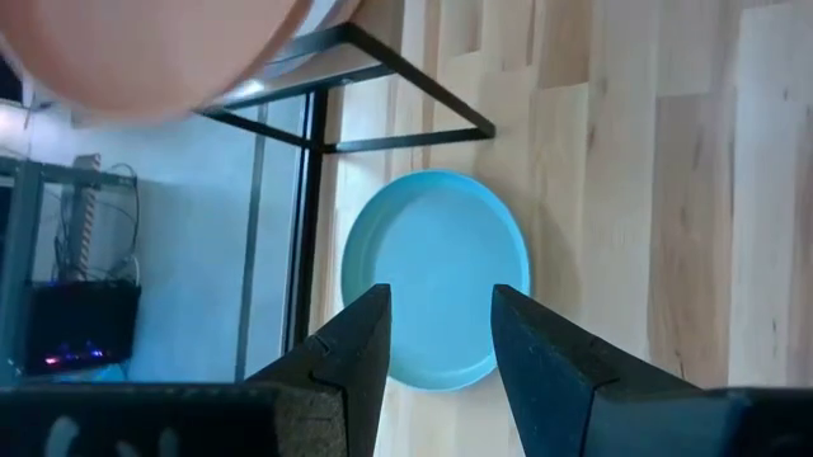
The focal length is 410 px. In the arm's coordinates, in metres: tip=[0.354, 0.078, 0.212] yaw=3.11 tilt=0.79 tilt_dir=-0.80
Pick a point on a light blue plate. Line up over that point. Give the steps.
Light blue plate: at (436, 279)
Where the gripper would land: (609, 300)
Offset right in the picture: about -0.138 m
Offset up in the picture: about 0.019 m
Picture right, in the arm's axes = (cos(yaw), sin(yaw)) = (cos(3.11), sin(3.11)) = (-1.000, 0.032)
Picture up, in the arm's axes = (-sin(yaw), cos(yaw)) = (-0.032, -1.000)
Move = offset right * picture right + offset up * picture up = -0.138 * (-1.000, 0.032) + 0.019 * (-0.032, -1.000) = (0.137, -0.023) m
New position = tip + move = (0.354, 0.078) + (0.137, -0.023) = (0.491, 0.055) m
Distance to move = sqrt(0.137^2 + (-0.023)^2) = 0.139 m
Lined up before moving (within 0.02 m)? 0.139 >= 0.02, so no
